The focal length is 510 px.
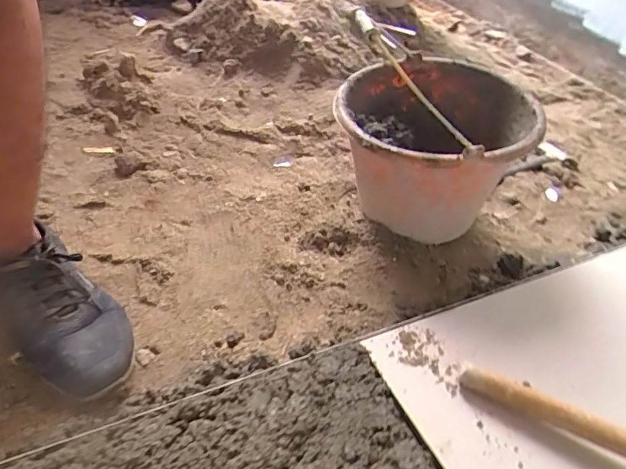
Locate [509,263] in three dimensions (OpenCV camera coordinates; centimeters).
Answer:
(29.6, 4.4, 76.6)

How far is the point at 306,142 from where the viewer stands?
2.974 ft

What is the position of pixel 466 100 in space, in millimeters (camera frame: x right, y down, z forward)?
(235, -206, 780)

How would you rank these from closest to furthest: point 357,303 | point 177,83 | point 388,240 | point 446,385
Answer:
point 446,385, point 357,303, point 388,240, point 177,83

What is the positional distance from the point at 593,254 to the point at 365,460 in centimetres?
52.8

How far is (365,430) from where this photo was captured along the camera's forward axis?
0.492 m

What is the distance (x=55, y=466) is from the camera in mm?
430

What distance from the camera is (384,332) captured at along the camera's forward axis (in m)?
0.591

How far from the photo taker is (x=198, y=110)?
925 millimetres

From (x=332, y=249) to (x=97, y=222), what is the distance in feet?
1.128

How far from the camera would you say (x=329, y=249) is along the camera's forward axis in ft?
2.429

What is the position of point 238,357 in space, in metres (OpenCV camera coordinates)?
(-0.087, 0.142, 0.581)

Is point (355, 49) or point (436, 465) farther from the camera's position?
point (355, 49)

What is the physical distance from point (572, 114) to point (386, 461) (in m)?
0.991

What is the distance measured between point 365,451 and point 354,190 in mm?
457

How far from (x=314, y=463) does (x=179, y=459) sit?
0.122 m

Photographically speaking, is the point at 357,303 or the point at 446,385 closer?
the point at 446,385

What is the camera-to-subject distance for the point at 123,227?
73.0 centimetres

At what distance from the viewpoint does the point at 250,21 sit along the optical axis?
3.294 feet

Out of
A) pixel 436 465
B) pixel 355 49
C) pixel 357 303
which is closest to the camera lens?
pixel 436 465

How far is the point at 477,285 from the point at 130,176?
0.558 m

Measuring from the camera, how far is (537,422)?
1.694 ft

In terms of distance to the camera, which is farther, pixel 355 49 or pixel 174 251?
pixel 355 49
